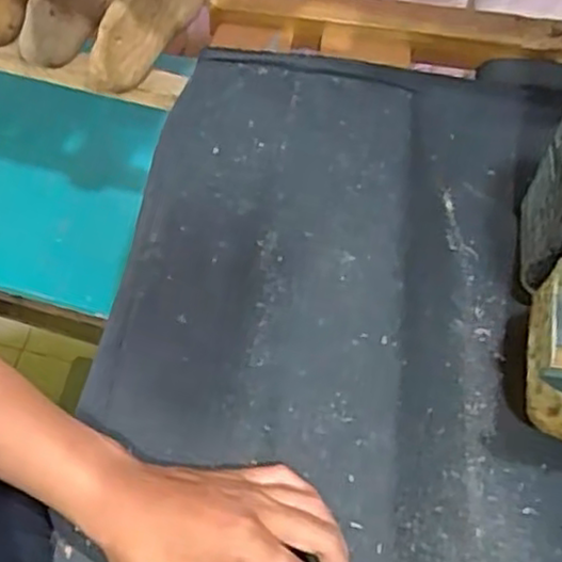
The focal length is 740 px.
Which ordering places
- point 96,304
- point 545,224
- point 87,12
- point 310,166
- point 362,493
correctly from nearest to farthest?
point 362,493 → point 545,224 → point 310,166 → point 87,12 → point 96,304

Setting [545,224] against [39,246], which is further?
[39,246]

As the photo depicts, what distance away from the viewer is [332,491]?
500 mm

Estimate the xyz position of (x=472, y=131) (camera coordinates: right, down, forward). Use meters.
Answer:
(0.176, -0.140, 0.695)

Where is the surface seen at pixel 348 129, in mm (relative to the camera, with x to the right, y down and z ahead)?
(60, -139, 672)

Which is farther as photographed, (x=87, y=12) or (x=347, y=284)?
(x=87, y=12)

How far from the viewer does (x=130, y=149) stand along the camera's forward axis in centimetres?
98.6

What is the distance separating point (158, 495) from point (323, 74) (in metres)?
0.431

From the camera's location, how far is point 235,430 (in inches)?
20.47

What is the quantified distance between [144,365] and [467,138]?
369mm

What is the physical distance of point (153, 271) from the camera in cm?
57.6

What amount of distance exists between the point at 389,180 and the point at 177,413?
0.278 meters

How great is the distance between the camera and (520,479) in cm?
54.1

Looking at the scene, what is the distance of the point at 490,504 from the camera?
538 millimetres

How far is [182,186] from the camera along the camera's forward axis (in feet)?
2.025

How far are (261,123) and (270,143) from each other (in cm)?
2.3

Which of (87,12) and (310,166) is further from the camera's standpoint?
(87,12)

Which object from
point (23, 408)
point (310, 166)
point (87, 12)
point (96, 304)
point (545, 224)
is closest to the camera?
point (23, 408)

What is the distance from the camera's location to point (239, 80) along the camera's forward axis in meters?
0.692

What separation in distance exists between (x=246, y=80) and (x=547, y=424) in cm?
39.7

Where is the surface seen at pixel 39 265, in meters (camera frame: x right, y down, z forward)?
(-0.295, -0.020, 0.877)

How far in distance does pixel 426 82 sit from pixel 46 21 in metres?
0.366

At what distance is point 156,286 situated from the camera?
1.869 ft
